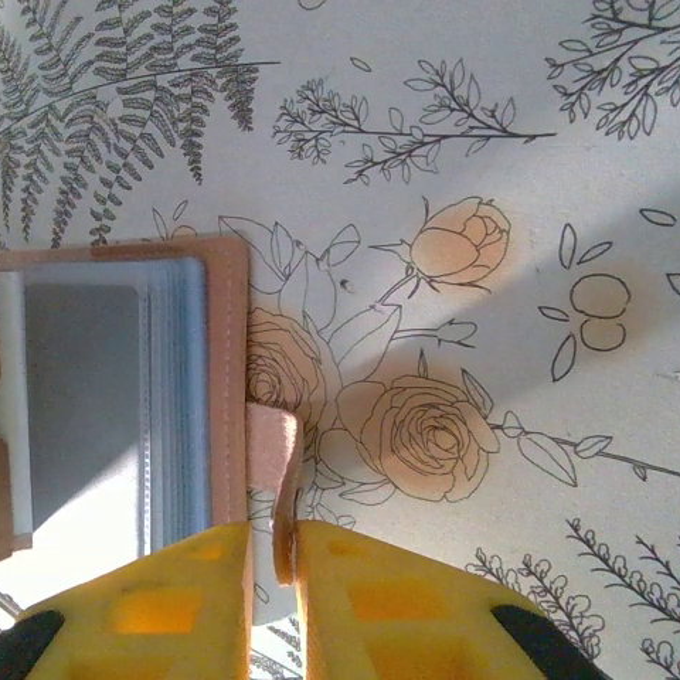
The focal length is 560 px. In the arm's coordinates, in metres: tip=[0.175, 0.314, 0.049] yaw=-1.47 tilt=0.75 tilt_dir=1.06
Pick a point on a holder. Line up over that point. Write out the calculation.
Holder: at (221, 383)
Spot straight below the gripper: (371, 493)
Gap right in the picture: about -0.037 m
Gap up in the picture: about 0.024 m
Picture right, in the arm's axes = (cos(yaw), sin(yaw)) = (cos(-1.47), sin(-1.47)) = (0.101, -0.995)
Picture up, in the arm's axes = (-sin(yaw), cos(yaw)) = (0.995, 0.101)
Move = gap right * picture right + gap up * picture up = -0.037 * (0.101, -0.995) + 0.024 * (0.995, 0.101) = (0.020, 0.039) m
Goal = tip + move = (0.175, 0.314) + (0.020, 0.039) = (0.195, 0.353) m
Distance to move = sqrt(0.020^2 + 0.039^2) = 0.044 m
Lined up to begin with (within 0.02 m)? 0.044 >= 0.02, so no
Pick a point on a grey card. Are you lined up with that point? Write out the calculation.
Grey card: at (80, 397)
Spot straight below the gripper: (371, 493)
Gap right in the picture: about -0.078 m
Gap up in the picture: about 0.019 m
Picture right, in the arm's axes = (cos(yaw), sin(yaw)) = (cos(-1.47), sin(-1.47)) = (0.101, -0.995)
Picture up, in the arm's axes = (-sin(yaw), cos(yaw)) = (0.995, 0.101)
Move = gap right * picture right + gap up * picture up = -0.078 * (0.101, -0.995) + 0.019 * (0.995, 0.101) = (0.011, 0.080) m
Goal = tip + move = (0.175, 0.314) + (0.011, 0.080) = (0.186, 0.394) m
Distance to move = sqrt(0.011^2 + 0.080^2) = 0.081 m
Lined up (within 0.02 m)? 0.081 >= 0.02, so no
